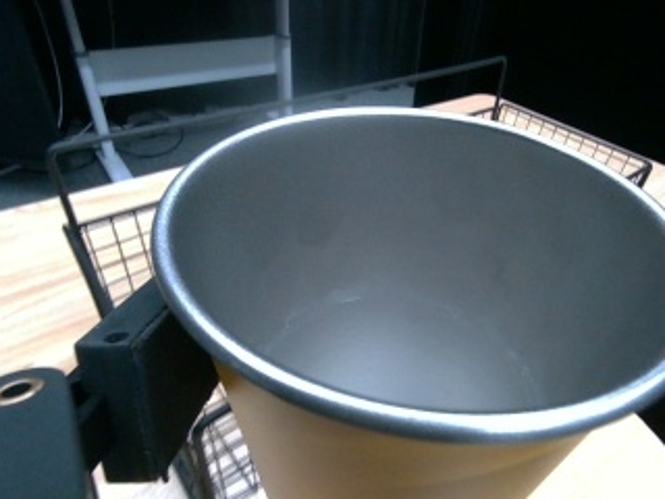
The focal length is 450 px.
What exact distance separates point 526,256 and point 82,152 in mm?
1917

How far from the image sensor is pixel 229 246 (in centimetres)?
8.3

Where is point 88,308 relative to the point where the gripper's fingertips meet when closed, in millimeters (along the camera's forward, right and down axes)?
(184, -172, 30)

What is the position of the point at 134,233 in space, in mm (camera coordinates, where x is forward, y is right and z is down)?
(362, -154, -12)

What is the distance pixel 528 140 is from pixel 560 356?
43mm

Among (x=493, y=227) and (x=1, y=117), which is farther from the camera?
(x=1, y=117)

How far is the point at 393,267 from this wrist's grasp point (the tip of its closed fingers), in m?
0.004

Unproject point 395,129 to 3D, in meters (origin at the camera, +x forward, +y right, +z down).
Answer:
(0.094, 0.013, -0.025)

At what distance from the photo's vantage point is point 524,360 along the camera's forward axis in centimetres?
9.8

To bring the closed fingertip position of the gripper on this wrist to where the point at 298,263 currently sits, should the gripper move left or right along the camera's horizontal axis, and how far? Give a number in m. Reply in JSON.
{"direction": "left", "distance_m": 0.025}

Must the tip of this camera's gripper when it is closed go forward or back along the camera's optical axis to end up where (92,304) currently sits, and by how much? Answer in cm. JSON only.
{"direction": "forward", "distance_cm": 18.7}

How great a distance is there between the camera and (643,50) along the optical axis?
3.192ft

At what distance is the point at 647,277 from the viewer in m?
0.066

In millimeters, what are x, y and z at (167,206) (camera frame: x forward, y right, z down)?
(64, -23, -6)

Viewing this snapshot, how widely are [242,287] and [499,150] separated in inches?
2.30

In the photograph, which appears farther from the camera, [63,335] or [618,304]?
[63,335]

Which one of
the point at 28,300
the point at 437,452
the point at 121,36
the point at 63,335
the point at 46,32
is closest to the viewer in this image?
the point at 437,452

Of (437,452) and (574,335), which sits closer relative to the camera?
(437,452)

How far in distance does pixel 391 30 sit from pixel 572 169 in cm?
257.7

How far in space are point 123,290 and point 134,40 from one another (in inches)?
69.65

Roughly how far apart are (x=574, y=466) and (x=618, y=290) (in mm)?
198

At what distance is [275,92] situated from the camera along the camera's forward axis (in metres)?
2.281

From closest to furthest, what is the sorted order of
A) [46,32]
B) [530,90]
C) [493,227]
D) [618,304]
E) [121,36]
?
[618,304] < [493,227] < [530,90] < [46,32] < [121,36]

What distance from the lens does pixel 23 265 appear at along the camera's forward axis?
0.327 meters

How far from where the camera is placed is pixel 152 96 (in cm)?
199.7

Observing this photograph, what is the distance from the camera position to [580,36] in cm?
109.8

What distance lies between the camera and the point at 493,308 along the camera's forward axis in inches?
4.15
